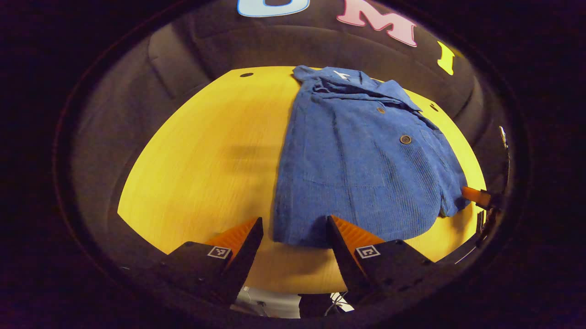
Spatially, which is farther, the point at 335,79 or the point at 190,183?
the point at 335,79

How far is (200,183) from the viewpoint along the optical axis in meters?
0.173

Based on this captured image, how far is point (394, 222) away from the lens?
0.130 meters

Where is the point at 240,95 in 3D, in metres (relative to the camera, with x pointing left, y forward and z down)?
(0.134, 0.320, -0.212)

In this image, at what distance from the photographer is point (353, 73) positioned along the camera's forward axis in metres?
0.425

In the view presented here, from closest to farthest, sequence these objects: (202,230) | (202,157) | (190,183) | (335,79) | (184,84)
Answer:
(202,230), (190,183), (202,157), (335,79), (184,84)

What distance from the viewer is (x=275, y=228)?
0.461ft

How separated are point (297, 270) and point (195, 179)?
18.6 cm

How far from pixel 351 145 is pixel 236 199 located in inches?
7.11

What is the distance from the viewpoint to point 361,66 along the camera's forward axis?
1.453 ft

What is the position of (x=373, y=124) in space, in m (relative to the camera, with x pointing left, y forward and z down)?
(-0.151, 0.233, -0.091)

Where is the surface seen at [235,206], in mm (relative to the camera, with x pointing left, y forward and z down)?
(67, 157, 52)

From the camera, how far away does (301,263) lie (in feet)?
0.390

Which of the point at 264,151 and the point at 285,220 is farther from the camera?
the point at 264,151

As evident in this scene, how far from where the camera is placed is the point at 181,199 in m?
0.157

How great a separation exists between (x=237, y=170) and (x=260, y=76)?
0.439 meters

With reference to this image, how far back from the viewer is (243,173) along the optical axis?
184 millimetres

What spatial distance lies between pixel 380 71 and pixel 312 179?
0.674 m

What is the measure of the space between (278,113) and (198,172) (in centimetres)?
18.6

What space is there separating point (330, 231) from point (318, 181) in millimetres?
72

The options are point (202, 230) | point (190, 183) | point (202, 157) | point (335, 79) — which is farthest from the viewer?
point (335, 79)

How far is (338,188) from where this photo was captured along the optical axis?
0.166 meters

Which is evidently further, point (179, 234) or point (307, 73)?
point (307, 73)
